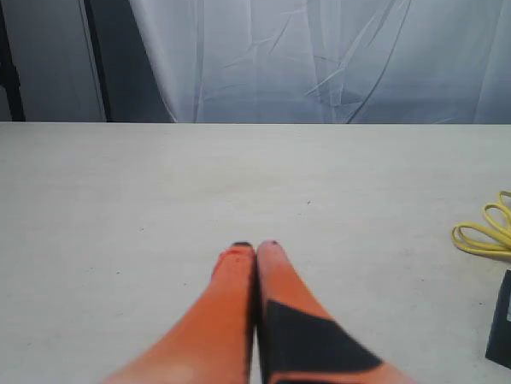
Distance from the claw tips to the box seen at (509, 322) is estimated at 26.5 centimeters.
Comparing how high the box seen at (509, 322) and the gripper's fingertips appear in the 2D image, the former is lower.
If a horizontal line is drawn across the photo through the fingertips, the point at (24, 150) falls above it.
